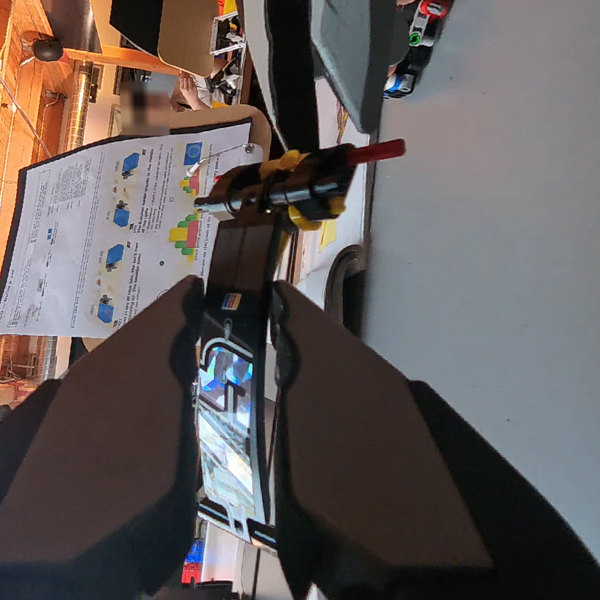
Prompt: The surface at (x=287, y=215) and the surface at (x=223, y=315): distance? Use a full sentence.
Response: The surface at (x=287, y=215) and the surface at (x=223, y=315) sit about 3.3cm from each other.

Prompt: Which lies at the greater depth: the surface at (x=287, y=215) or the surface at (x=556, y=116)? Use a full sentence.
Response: Of the surface at (x=287, y=215) and the surface at (x=556, y=116), the one with the larger depth is the surface at (x=556, y=116).

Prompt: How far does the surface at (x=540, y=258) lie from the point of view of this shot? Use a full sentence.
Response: In this image, the depth of the surface at (x=540, y=258) is roughly 19.3cm.

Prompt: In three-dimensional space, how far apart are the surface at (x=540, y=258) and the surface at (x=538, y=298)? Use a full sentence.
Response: The real-world distance between the surface at (x=540, y=258) and the surface at (x=538, y=298) is approximately 1.5cm.

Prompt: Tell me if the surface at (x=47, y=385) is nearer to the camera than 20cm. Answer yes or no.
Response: yes

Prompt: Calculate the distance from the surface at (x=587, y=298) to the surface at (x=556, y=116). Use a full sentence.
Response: A straight line from the surface at (x=587, y=298) to the surface at (x=556, y=116) would be 7.3cm long.

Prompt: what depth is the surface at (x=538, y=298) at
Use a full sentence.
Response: The surface at (x=538, y=298) lies at roughly 19.1cm from the camera.

